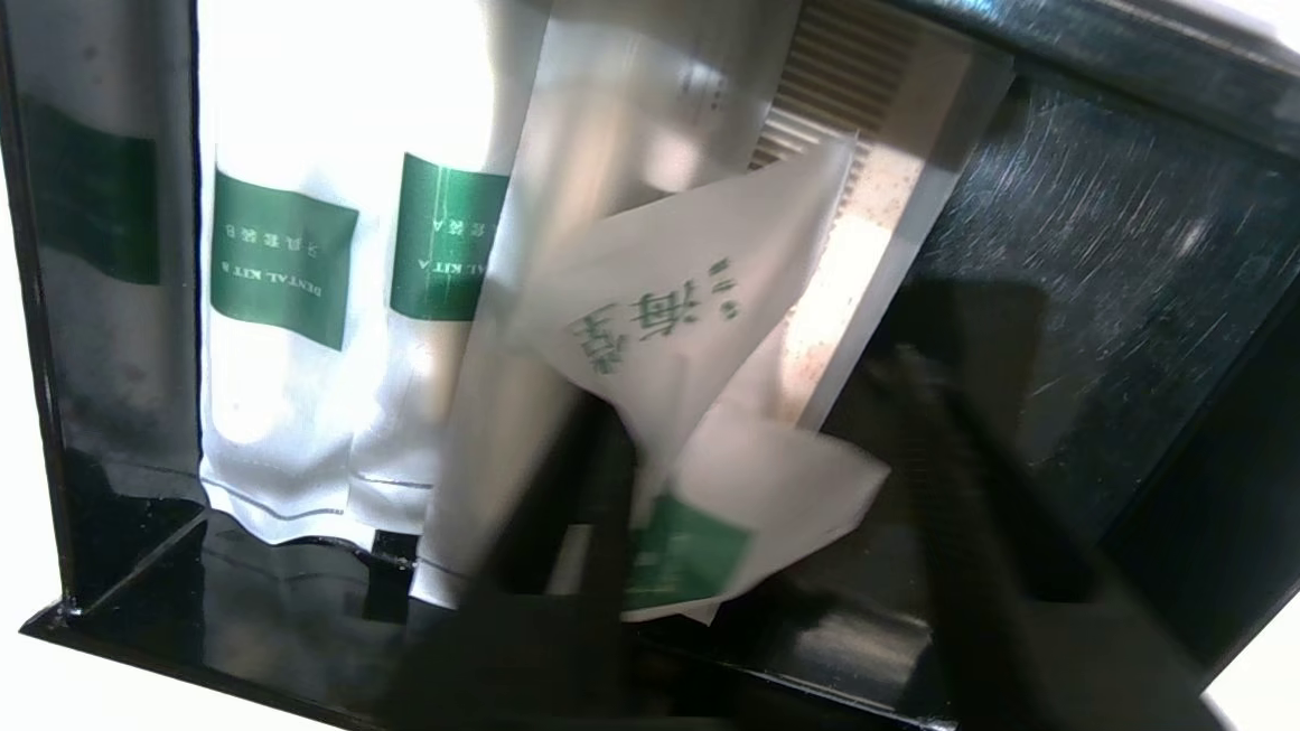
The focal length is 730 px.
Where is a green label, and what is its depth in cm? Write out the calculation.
Pixel: (280, 231)
Edges: (213, 244), (348, 279)
Span in the image = sqrt((348 - 213)**2 + (279 - 244)**2) = 139 px
True span ~ 2.5 cm
Depth = focal length * true span / span in the image = 730 * 2.5 / 139 = 13.1 cm
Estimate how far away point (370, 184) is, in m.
0.127
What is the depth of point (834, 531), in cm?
15.2
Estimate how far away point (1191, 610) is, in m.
0.130
